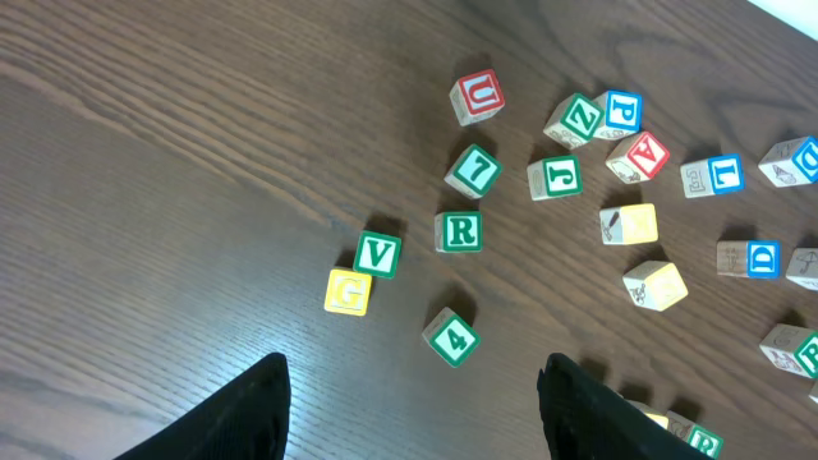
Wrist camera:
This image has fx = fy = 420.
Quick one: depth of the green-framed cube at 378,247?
0.303 meters
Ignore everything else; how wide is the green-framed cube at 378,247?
0.031 meters
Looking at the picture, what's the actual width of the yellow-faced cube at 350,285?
0.030 meters
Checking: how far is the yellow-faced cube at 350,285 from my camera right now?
0.300 meters
